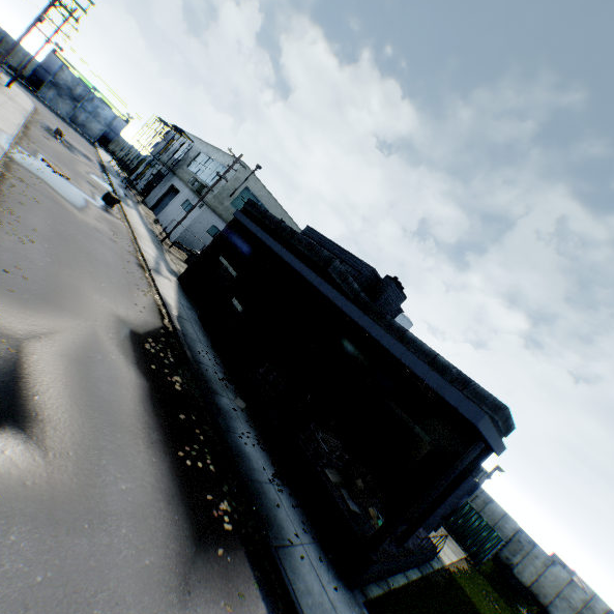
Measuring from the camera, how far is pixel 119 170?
45.2 m

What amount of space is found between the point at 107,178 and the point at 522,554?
49.1m

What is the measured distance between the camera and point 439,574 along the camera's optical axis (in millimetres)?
15816

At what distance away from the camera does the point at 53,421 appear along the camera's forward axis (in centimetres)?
650

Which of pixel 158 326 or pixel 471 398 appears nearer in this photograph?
pixel 471 398

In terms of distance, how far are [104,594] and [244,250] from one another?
1615 cm

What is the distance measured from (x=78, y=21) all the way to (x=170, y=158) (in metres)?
21.6

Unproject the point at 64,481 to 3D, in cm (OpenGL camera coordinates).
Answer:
(-421, -303, -575)

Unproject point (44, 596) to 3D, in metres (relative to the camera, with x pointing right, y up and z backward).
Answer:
(-3.45, -3.79, -4.35)

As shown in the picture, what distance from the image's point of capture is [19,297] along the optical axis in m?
8.65

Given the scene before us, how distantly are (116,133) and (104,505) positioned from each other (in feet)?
200

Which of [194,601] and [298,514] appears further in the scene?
[298,514]

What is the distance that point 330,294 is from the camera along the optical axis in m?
12.3

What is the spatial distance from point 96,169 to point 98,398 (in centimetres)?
3434

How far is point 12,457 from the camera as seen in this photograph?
5.42 meters

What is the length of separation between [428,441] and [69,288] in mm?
14195

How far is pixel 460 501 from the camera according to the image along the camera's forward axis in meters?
17.4

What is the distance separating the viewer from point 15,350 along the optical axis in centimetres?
714

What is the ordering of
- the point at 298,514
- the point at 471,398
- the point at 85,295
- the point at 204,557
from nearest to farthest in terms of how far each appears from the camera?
the point at 204,557 < the point at 298,514 < the point at 85,295 < the point at 471,398

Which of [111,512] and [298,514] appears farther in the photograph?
[298,514]

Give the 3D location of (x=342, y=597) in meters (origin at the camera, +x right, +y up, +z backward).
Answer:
(0.90, -7.49, -8.67)

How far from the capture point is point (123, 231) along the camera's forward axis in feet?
72.1

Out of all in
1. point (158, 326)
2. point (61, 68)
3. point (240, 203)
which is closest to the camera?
point (158, 326)
